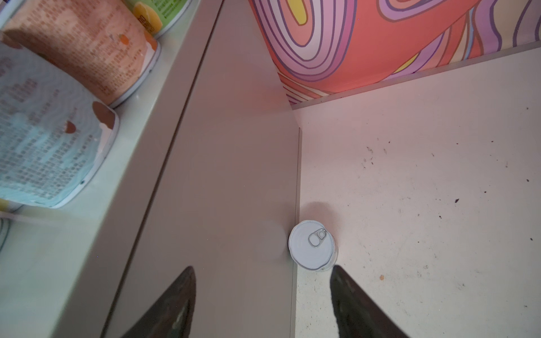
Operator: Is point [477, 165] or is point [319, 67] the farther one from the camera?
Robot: Probably point [319, 67].
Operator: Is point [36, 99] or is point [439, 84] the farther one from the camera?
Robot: Probably point [439, 84].
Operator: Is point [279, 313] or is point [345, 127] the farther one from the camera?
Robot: Probably point [345, 127].
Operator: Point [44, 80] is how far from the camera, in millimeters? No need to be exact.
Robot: 100 millimetres from the camera.
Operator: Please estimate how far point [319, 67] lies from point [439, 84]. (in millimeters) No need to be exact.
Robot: roughly 252 millimetres
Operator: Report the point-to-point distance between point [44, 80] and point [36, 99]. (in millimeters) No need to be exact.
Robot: I'd say 12 millimetres.
